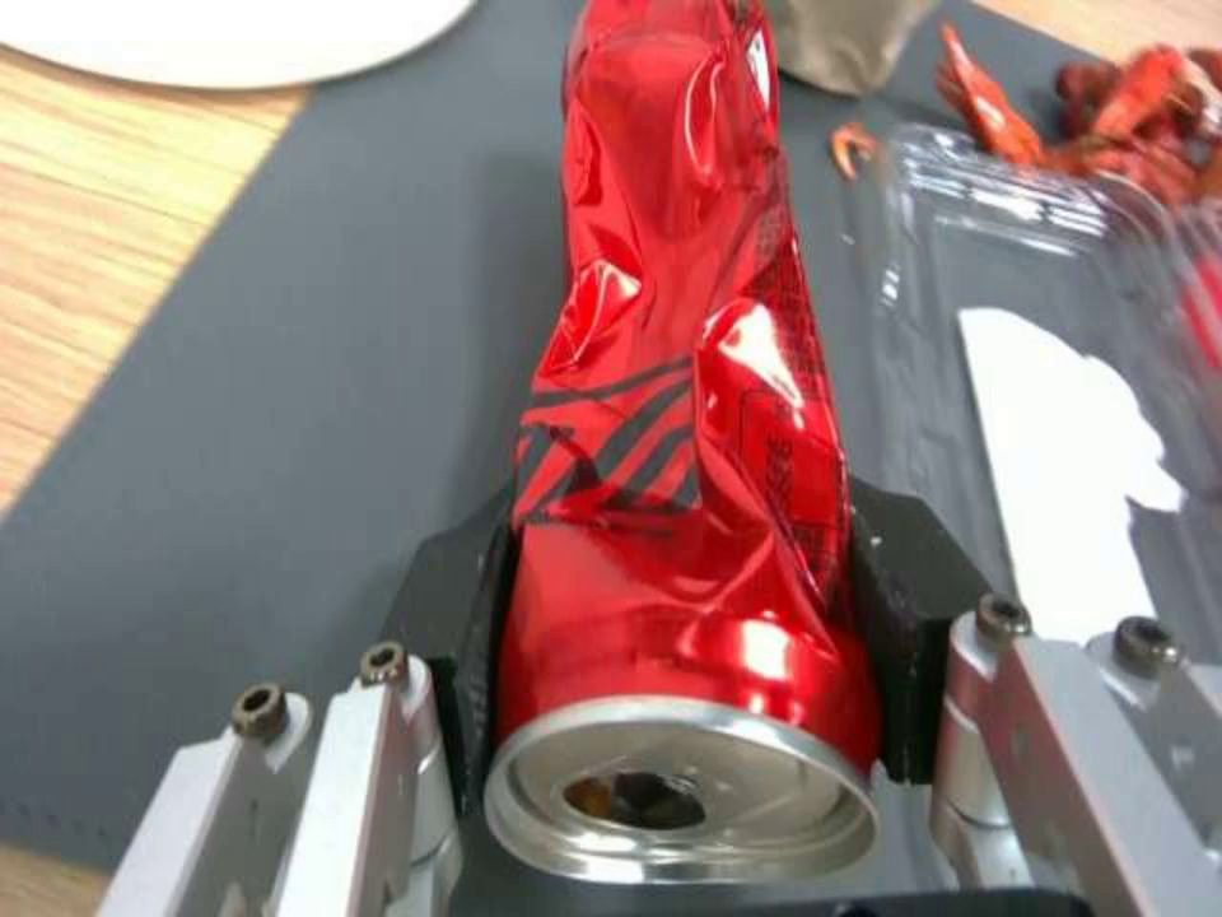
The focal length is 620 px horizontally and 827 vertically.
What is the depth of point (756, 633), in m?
0.082
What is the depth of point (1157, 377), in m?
0.201
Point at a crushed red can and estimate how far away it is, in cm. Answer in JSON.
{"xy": [689, 702], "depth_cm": 7.9}
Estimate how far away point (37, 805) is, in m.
0.106
